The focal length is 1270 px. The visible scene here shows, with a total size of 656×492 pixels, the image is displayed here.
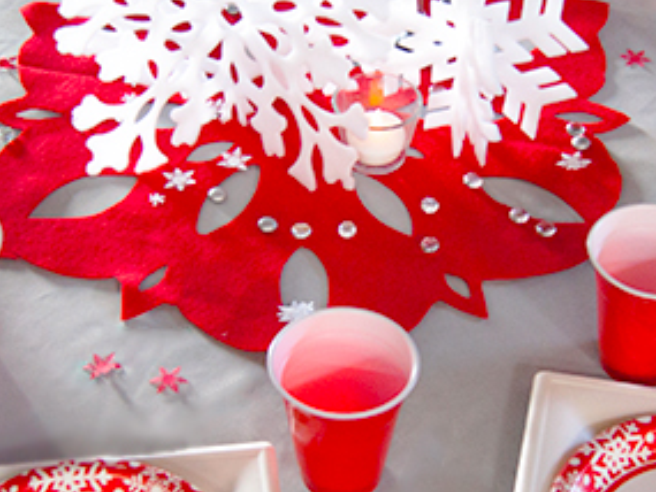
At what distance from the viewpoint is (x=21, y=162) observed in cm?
120

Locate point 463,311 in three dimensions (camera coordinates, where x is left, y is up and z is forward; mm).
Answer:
(-116, -56, 1080)

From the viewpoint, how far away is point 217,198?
46.7 inches

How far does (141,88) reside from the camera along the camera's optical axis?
1327 mm

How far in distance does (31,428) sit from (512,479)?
14.6 inches

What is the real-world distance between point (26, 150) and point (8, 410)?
1.03 feet

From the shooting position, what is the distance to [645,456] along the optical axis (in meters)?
0.93

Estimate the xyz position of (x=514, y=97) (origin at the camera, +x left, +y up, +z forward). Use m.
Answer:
(-0.17, 0.13, 1.14)

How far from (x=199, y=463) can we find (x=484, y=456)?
22 cm

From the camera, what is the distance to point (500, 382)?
1.02 m

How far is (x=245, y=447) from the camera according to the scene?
0.91m

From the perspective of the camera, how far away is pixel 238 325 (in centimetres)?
106

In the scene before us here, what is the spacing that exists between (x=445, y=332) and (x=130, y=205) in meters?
0.32

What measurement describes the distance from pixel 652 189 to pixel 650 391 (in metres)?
0.28

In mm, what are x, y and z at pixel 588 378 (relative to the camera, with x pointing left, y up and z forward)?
(-202, -103, 983)

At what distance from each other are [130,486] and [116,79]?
0.48 metres

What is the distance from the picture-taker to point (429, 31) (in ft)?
3.69

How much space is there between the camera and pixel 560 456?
3.07 ft
